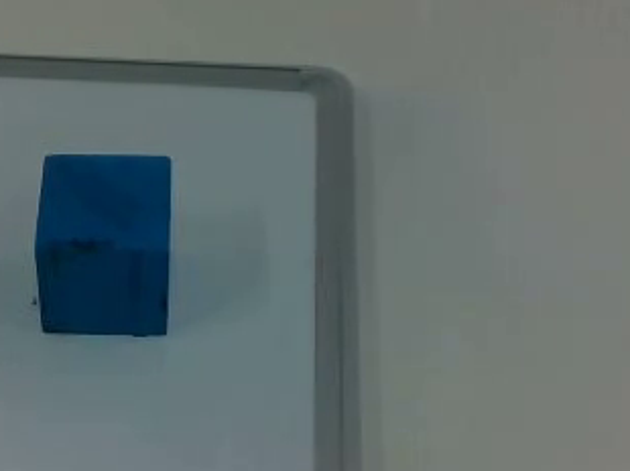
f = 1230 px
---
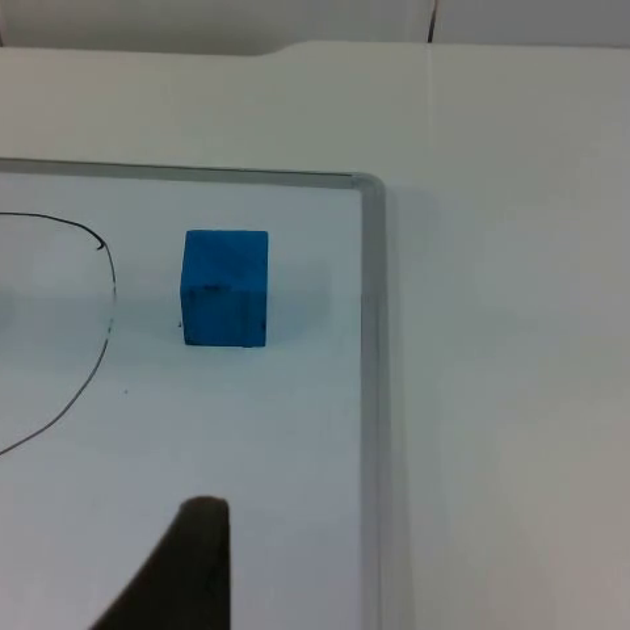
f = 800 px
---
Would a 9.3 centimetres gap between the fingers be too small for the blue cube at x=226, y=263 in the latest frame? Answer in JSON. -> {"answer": false}
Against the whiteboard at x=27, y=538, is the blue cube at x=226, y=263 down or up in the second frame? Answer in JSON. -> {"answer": "up"}
